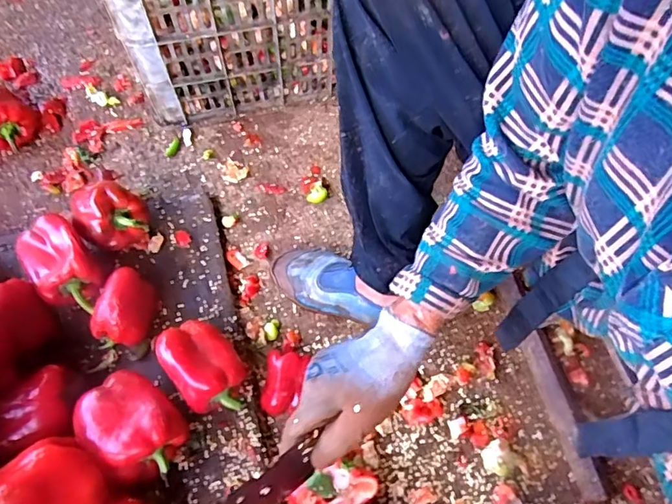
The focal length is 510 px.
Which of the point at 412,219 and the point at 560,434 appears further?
the point at 560,434

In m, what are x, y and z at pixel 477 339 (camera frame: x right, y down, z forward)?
(0.195, 0.120, 0.700)

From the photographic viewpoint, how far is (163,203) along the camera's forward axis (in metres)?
0.778

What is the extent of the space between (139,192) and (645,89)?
0.721 m

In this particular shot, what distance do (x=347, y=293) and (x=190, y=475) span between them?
0.947 ft

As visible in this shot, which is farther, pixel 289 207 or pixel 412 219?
pixel 289 207

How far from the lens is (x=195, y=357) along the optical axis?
601mm

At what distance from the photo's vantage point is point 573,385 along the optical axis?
676 mm

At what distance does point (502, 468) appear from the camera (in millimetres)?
617

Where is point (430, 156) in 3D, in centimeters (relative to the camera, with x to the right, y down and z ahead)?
(9.8, -9.9, 52.6)

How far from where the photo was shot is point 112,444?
533mm

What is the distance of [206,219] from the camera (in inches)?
30.00

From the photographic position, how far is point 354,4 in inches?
18.20

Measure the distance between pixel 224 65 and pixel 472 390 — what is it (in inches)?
23.10

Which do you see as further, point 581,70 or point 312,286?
point 312,286

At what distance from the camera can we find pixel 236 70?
775mm

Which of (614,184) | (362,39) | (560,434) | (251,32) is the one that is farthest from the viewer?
(251,32)

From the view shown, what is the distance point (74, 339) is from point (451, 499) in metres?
0.524

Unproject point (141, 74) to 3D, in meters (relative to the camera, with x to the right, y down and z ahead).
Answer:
(-0.288, -0.262, 0.749)

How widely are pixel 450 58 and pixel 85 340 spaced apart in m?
0.569

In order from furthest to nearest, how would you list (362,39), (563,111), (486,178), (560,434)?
(560,434) → (362,39) → (486,178) → (563,111)

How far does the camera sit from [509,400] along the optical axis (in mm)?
669

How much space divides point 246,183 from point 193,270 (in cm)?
17.0
